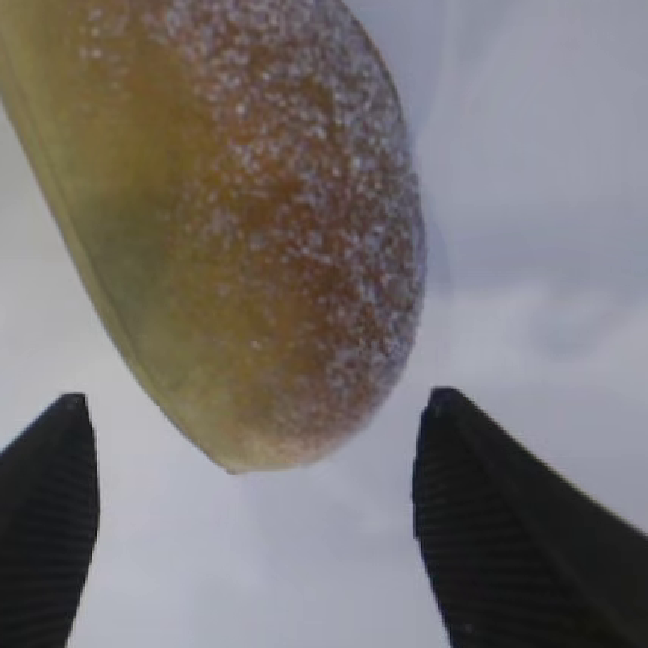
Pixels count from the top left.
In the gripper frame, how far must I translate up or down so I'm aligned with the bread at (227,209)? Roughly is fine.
Up 4cm.
